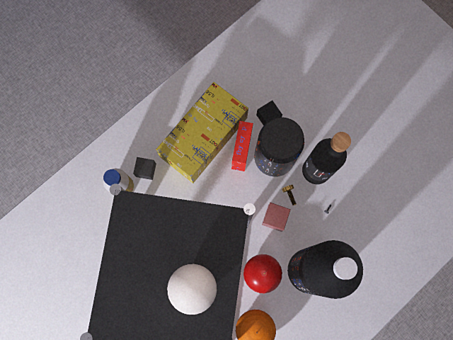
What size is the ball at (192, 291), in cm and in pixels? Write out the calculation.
Physical size ≈ 6.7 cm
Opposite edges: (192, 264), (192, 314)
Size in pixels = 314 - 264 = 50 px
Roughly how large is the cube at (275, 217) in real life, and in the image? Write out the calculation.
Physical size ≈ 4.7 cm
Opposite edges: (272, 228), (280, 205)
Size in pixels = √((280 - 272)² + (228 - 205)²) = 24 px
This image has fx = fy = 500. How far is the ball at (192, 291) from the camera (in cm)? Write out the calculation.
Depth = focal length × physical size / size in pixels = 500 × 6.7 / 50 = 67.0 cm
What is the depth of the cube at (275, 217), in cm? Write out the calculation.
Depth = focal length × physical size / size in pixels = 500 × 4.7 / 24 = 97.9 cm
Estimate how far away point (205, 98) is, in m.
1.000
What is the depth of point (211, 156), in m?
1.004
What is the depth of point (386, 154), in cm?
104.6
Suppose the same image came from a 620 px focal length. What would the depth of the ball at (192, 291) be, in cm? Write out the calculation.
Depth = focal length × physical size / size in pixels = 620 × 6.7 / 50 = 83.1 cm
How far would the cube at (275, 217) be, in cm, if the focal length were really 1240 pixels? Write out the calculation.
Depth = focal length × physical size / size in pixels = 1240 × 4.7 / 24 = 242.8 cm
